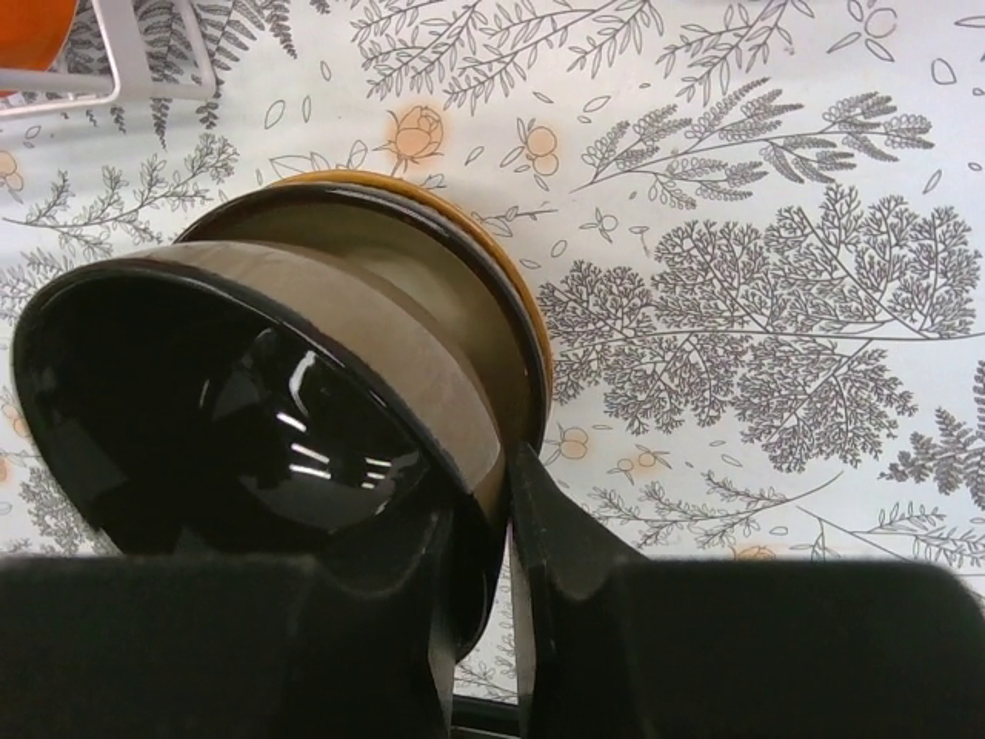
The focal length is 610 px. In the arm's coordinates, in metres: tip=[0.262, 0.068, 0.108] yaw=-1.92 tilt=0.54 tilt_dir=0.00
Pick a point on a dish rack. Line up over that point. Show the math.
Dish rack: pixel (128, 80)
Where the gripper would land: (540, 339)
Gap right in the picture ≈ -0.116 m
Gap up in the picture ≈ 0.089 m
Picture right, in the arm's axes = (cos(yaw), sin(yaw)) = (cos(-1.92), sin(-1.92)) = (-0.342, -0.940)
Picture up, in the arm's axes = (-sin(yaw), cos(yaw)) = (0.940, -0.342)
Move = gap right × picture right + gap up × picture up = -0.116 × (-0.342, -0.940) + 0.089 × (0.940, -0.342) = (0.123, 0.079) m
New position = tip + move = (0.262, 0.068) + (0.123, 0.079) = (0.385, 0.147) m
Length of the move = √(0.123² + 0.079²) = 0.146 m
Lined up before the move (within 0.02 m)? 0.146 ≥ 0.02, so no
